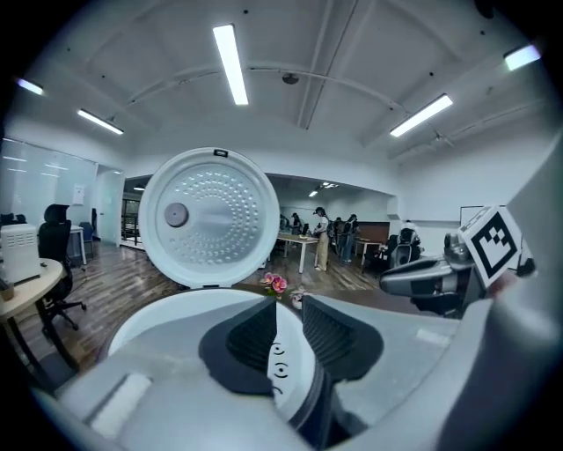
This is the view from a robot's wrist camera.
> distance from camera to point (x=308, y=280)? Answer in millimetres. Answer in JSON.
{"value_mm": 2469}
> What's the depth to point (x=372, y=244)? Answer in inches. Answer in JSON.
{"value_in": 139.7}
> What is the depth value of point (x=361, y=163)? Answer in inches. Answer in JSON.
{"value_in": 111.3}
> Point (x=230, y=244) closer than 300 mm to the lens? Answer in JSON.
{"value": true}
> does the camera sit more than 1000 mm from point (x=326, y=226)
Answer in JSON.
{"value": true}
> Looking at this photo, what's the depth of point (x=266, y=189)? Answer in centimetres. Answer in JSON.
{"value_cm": 26.5}
